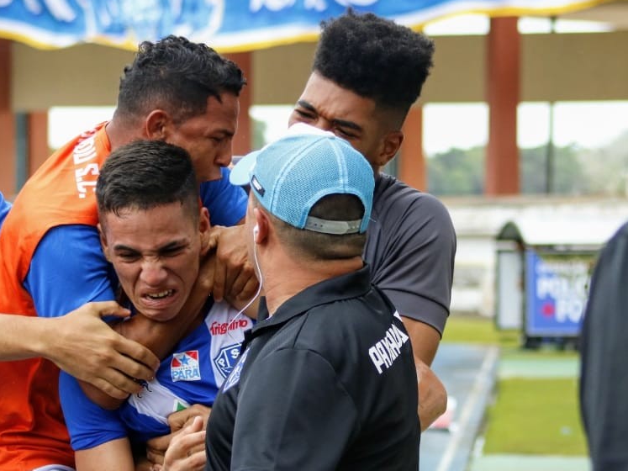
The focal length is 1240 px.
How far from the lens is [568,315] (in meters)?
19.1

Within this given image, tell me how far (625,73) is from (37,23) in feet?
44.5

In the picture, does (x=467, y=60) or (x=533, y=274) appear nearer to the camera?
(x=533, y=274)

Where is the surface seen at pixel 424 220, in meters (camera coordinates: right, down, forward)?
(0.32, -0.04, 3.53)

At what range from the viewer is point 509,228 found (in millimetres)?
20296

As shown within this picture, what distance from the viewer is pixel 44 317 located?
3.16 meters

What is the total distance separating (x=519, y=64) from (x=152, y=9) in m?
9.93

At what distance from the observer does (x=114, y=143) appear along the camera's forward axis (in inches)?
138

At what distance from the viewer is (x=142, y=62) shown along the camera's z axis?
3.47 meters

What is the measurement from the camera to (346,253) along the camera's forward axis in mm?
2679

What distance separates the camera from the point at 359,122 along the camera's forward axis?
3540 millimetres

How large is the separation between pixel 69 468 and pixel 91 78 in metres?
25.2

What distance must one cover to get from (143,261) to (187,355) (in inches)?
11.9

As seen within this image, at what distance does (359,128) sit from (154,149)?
2.15 ft

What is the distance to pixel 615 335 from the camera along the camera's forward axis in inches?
68.1

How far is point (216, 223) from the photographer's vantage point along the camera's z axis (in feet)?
11.7

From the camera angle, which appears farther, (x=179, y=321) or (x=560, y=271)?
(x=560, y=271)

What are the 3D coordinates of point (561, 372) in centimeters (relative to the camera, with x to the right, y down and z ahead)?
(322, 178, 1619)

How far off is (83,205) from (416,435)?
107cm

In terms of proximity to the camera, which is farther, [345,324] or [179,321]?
[179,321]

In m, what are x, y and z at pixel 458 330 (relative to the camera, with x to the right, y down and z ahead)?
(2.63, 1.72, 22.60)

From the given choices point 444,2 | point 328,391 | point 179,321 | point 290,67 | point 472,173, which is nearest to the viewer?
point 328,391

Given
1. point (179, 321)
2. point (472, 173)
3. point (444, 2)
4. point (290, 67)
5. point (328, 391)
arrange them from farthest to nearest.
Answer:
1. point (472, 173)
2. point (290, 67)
3. point (444, 2)
4. point (179, 321)
5. point (328, 391)
